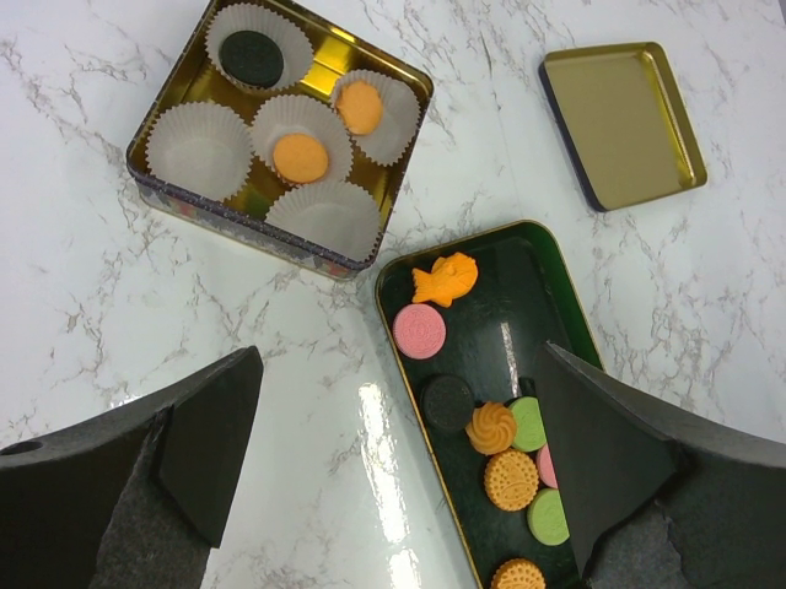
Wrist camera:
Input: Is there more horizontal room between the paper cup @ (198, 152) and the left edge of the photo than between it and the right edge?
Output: no
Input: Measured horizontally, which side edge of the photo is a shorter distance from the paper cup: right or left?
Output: left
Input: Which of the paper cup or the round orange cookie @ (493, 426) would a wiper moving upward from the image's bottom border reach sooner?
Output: the round orange cookie
